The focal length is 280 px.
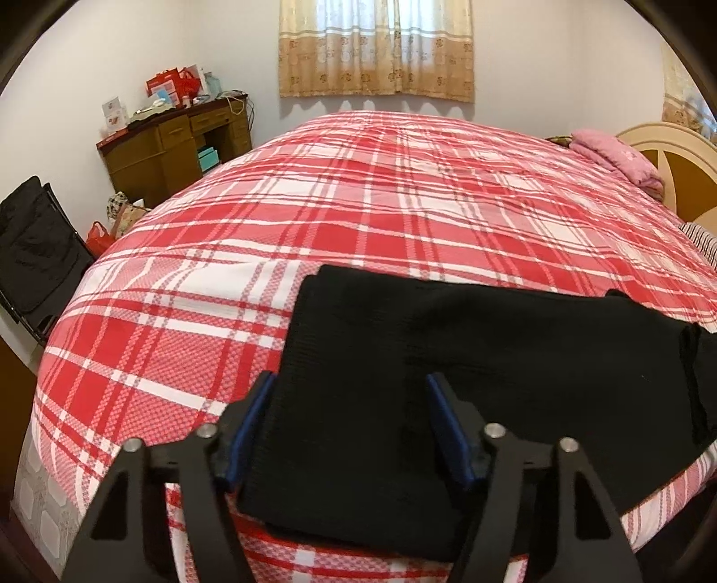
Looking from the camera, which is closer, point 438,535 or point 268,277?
point 438,535

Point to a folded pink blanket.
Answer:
[619,157]

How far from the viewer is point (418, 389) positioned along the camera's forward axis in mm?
108

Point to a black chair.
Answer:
(32, 251)

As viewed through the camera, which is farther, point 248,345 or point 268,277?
point 268,277

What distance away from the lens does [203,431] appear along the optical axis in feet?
0.216

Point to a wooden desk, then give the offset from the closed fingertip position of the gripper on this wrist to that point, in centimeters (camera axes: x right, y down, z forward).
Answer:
(179, 139), offset (-98.2, -99.7, 101.3)

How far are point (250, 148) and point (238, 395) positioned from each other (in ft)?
8.003

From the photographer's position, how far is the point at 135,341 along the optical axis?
0.125 m

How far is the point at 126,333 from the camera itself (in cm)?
12.8

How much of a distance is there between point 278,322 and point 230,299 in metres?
0.034

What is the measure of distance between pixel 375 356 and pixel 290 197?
0.671 ft

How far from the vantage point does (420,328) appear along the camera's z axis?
0.125 meters

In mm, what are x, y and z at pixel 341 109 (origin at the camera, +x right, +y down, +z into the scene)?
(-69, -1563, 1779)

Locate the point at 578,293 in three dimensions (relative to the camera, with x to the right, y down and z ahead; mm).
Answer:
(198, -11, 177)

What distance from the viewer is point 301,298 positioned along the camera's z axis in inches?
5.19

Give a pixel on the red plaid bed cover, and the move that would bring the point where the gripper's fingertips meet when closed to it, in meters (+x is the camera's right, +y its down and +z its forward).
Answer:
(359, 202), offset (0.009, -0.138, 0.129)

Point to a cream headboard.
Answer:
(672,144)

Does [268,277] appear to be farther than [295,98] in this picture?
No

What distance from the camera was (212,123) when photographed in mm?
1422

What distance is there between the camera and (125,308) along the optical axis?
138 millimetres

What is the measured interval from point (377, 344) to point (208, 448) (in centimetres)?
8.1
